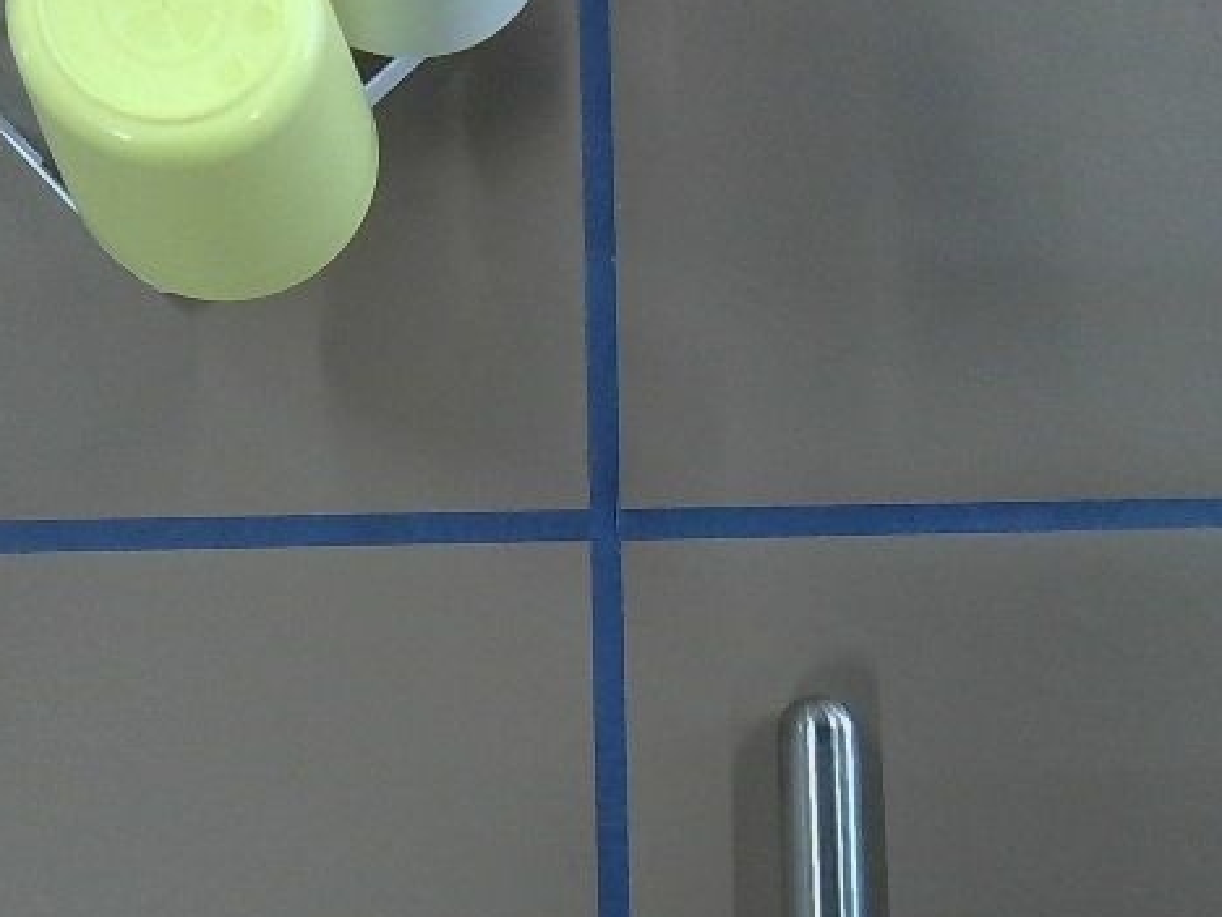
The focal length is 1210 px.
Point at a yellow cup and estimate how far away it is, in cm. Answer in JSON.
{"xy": [173, 30], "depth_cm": 22.1}
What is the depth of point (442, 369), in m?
0.38
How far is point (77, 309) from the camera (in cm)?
37.3
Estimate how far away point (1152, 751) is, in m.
0.39
